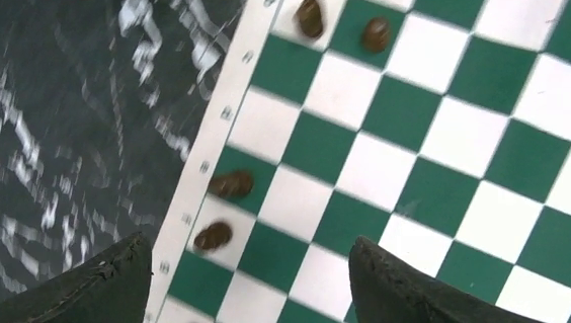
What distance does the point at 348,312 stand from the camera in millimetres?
264

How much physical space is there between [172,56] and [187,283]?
5.88 inches

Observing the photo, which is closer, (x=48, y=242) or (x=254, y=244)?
(x=254, y=244)

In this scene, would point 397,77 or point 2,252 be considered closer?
point 397,77

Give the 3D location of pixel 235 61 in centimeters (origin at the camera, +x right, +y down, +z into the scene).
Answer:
(-3.2, -6.3, 27.9)

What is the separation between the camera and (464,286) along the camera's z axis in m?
0.255

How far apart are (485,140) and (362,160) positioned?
0.224ft

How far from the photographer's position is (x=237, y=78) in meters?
0.279

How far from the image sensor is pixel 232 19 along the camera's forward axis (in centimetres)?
28.2

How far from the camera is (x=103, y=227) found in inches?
11.51

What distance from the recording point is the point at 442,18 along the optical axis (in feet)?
0.856

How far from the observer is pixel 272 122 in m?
0.275

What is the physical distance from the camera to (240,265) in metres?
0.276

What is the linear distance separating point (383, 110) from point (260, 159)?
0.259 ft

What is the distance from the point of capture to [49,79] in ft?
0.989

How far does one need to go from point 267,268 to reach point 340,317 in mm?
53

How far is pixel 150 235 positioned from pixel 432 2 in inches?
8.87

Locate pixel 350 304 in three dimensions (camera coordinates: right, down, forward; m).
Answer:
(0.040, 0.087, 0.264)

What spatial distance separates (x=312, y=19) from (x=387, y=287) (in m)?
0.176

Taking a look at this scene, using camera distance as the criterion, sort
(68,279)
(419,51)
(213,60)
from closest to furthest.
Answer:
1. (68,279)
2. (419,51)
3. (213,60)

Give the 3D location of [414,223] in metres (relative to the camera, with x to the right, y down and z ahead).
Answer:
(0.075, 0.036, 0.260)

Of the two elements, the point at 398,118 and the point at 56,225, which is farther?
the point at 56,225

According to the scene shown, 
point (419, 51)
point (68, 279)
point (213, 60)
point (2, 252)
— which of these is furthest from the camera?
point (2, 252)
